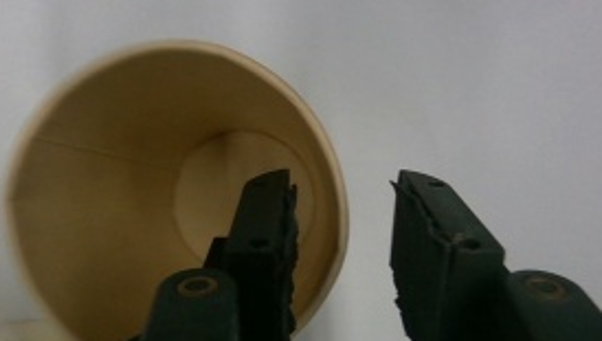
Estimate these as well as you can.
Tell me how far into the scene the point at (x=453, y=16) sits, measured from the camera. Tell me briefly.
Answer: About 17.8 centimetres from the camera.
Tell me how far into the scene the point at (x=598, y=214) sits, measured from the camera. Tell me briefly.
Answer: About 17.2 centimetres from the camera.
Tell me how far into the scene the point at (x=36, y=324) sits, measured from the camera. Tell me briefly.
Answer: About 18.3 centimetres from the camera.
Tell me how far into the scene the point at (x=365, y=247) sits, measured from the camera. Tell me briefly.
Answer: About 17.8 centimetres from the camera.
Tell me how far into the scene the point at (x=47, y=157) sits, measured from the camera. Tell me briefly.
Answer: About 11.5 centimetres from the camera.
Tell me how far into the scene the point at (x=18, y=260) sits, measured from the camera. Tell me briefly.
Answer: About 10.5 centimetres from the camera.
